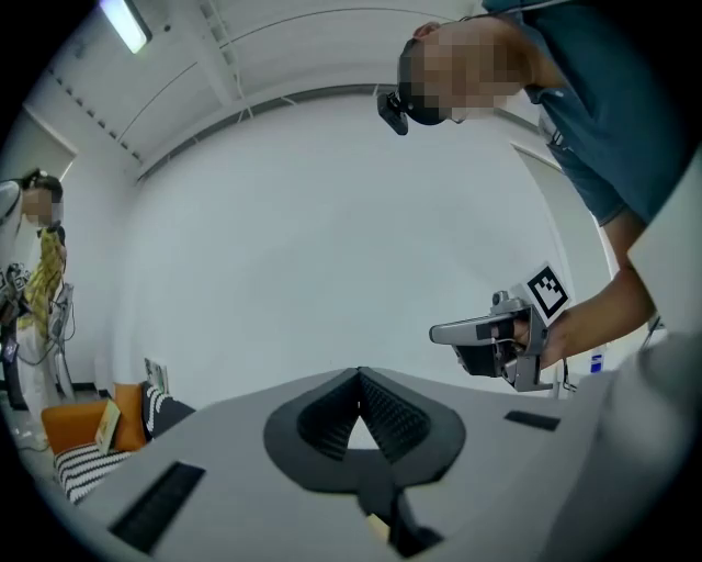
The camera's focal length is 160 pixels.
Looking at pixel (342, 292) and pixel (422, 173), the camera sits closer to pixel (342, 292).
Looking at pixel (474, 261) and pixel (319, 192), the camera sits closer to pixel (474, 261).
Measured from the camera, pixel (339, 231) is 60.4 centimetres away.
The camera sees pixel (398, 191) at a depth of 63.1 centimetres.
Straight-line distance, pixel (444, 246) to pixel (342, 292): 41.6 centimetres.
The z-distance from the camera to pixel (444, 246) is 57.2 centimetres.
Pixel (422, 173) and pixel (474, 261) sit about 45.3 centimetres from each other.
